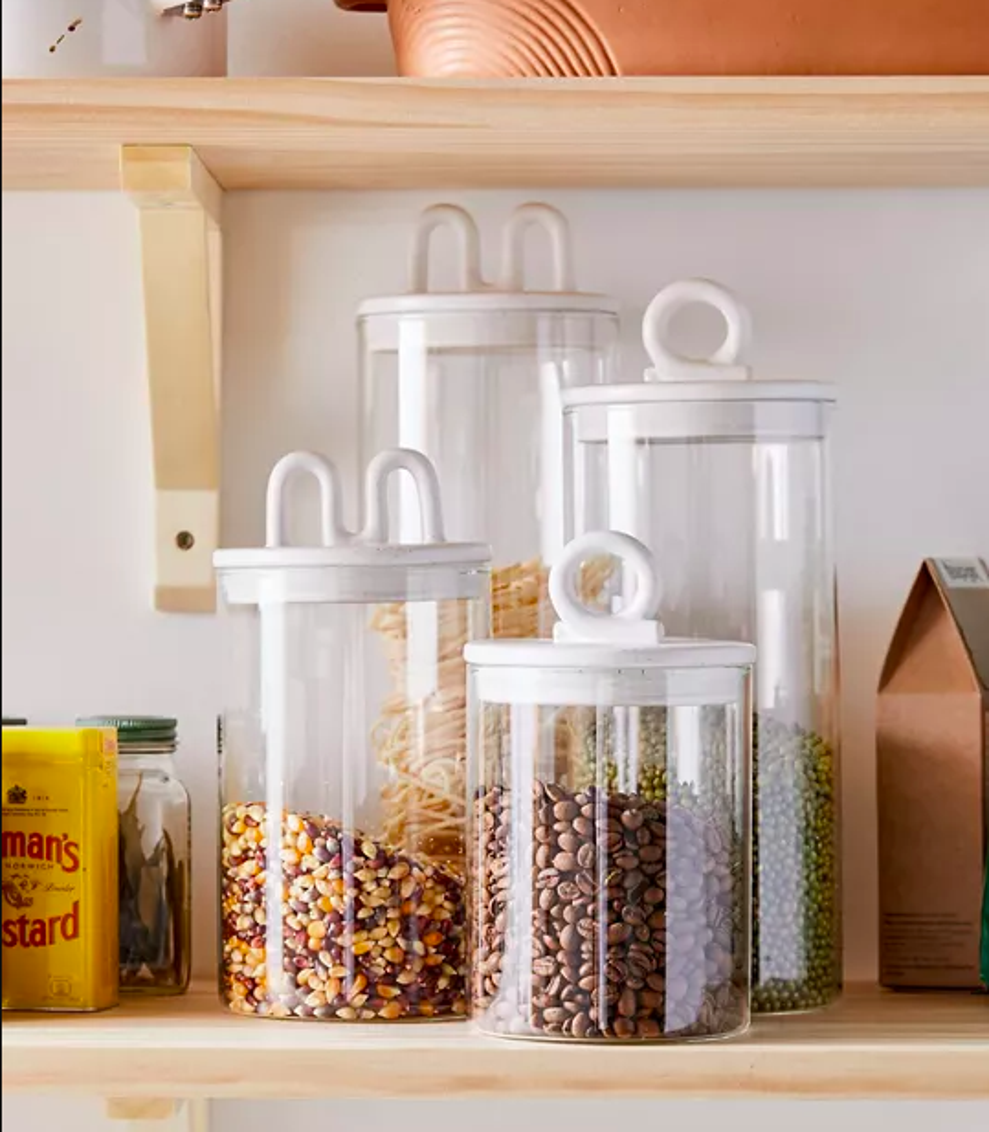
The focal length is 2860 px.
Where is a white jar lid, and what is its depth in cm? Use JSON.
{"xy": [600, 641], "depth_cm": 99.3}
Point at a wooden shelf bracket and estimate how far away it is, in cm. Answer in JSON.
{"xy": [180, 362], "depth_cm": 112.5}
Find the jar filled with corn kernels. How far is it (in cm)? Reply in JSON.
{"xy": [349, 760], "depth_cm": 105.0}
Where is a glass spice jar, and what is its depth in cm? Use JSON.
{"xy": [611, 822], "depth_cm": 98.6}
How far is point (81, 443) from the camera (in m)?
1.17
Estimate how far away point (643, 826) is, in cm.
98.8
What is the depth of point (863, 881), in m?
1.16
